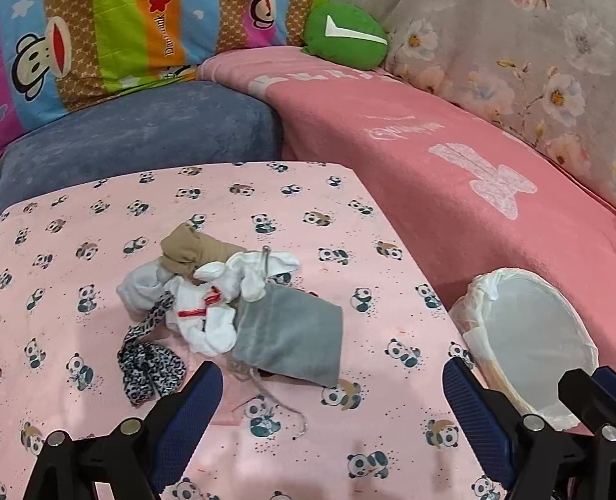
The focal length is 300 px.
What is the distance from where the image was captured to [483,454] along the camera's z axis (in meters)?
0.064

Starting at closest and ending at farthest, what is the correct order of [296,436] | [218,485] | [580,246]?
[218,485], [296,436], [580,246]

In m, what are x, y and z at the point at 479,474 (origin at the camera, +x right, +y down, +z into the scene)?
(0.150, 0.197, 0.183)

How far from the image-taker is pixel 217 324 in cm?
21.0

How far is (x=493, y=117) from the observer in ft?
2.828

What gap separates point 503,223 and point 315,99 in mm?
475

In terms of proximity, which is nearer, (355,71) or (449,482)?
(449,482)

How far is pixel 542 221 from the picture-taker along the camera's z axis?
0.450 m

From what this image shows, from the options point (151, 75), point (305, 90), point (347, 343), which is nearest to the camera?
point (347, 343)

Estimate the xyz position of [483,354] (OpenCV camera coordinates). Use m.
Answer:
(0.180, 0.106, 0.263)

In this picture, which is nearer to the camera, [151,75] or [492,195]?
[492,195]

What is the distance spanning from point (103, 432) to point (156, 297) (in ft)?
0.416

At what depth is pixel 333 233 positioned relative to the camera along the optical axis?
1.234ft

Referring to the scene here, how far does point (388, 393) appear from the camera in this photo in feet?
0.780

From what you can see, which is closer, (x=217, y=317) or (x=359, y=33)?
(x=217, y=317)

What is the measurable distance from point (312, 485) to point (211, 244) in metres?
0.216

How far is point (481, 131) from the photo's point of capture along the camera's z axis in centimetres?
75.3

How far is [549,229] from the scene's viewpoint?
43.6 centimetres

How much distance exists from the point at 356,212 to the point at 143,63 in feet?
2.593

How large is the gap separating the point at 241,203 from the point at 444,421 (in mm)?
342

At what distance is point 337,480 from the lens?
18.0 cm

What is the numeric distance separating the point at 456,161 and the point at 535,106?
0.582m

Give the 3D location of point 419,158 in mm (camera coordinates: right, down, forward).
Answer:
(193, -164, 495)
